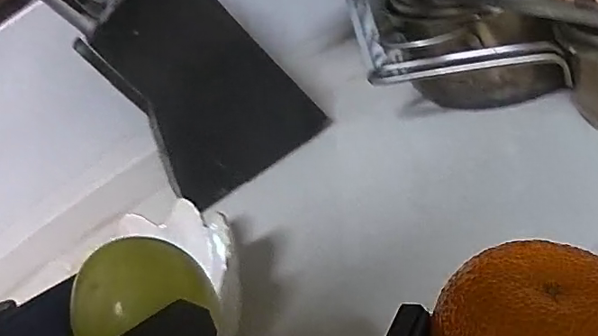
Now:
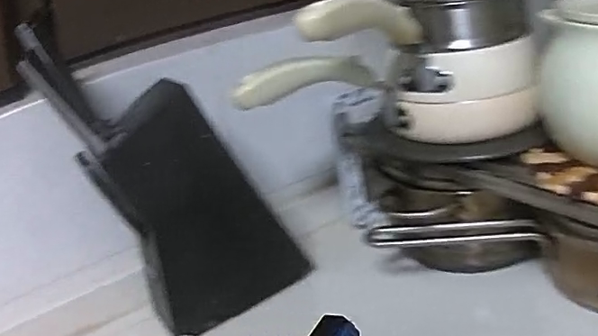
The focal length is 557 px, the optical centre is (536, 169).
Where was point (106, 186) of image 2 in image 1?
[101, 65]
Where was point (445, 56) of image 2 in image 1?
out of view
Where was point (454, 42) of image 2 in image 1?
out of view
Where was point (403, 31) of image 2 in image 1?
out of view
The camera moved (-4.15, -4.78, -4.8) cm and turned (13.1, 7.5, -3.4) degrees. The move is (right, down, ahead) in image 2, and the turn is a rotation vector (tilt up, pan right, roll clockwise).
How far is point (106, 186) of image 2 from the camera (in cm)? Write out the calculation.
In image 1: (101, 65)
Lens distortion: too large to triangulate
Estimated depth ≈ 35.5 cm
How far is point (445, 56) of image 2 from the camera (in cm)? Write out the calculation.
In image 1: out of view, so can't triangulate
Estimated depth ≈ 48.3 cm
